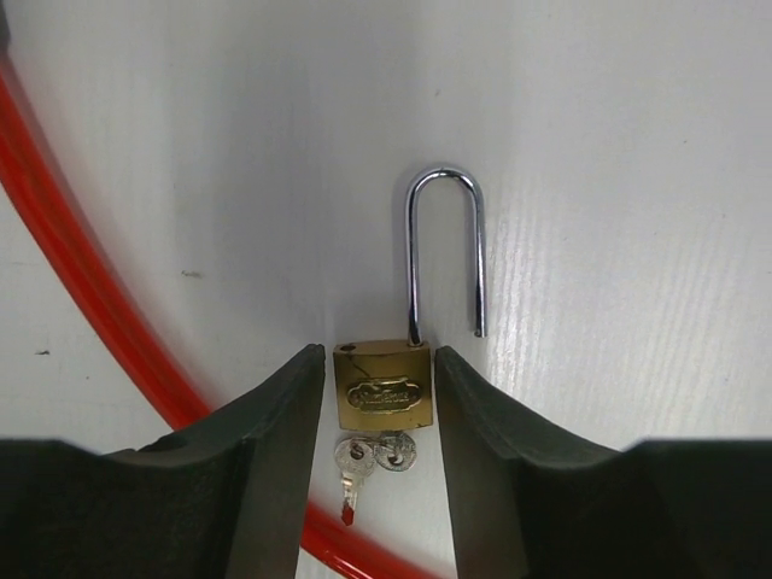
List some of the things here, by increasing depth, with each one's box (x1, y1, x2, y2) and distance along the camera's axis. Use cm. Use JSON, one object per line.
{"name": "red cable", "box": [0, 57, 435, 579], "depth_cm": 13.9}
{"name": "small silver key", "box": [375, 432, 417, 472], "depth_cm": 15.5}
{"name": "small silver key", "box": [334, 438, 375, 526], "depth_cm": 16.1}

